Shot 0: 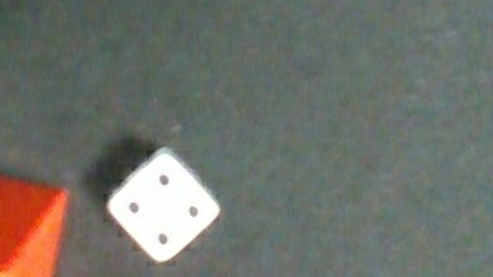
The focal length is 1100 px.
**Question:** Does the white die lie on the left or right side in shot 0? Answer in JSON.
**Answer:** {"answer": "left"}

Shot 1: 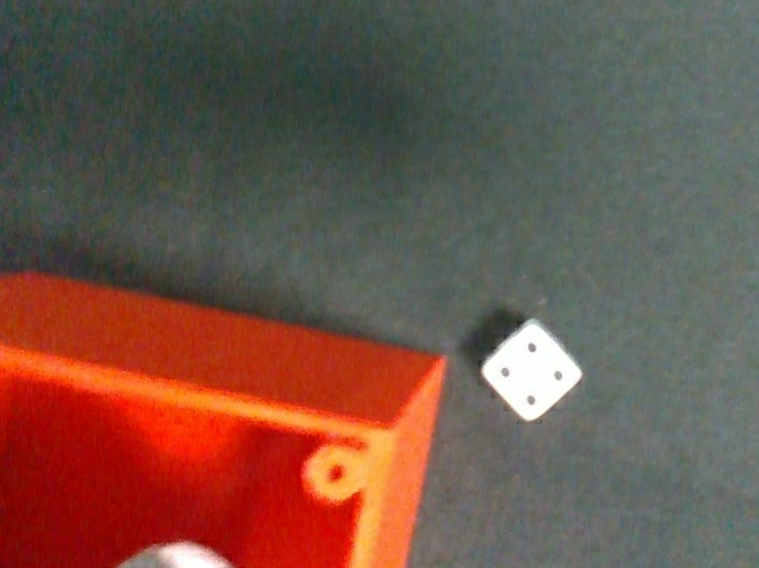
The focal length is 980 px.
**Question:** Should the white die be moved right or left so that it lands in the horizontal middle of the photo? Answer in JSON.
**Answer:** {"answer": "left"}

